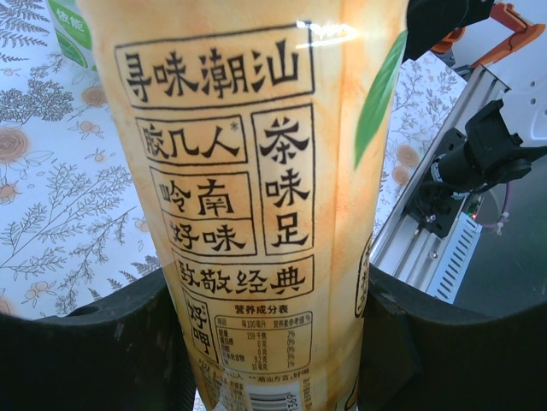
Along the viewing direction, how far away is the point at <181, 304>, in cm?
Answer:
8.8
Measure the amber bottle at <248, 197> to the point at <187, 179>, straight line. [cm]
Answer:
1.2
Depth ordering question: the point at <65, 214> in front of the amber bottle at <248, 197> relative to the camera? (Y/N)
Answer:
N.
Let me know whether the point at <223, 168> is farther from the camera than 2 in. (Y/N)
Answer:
Y.
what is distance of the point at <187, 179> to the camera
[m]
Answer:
0.066
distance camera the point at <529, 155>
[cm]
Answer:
37.3
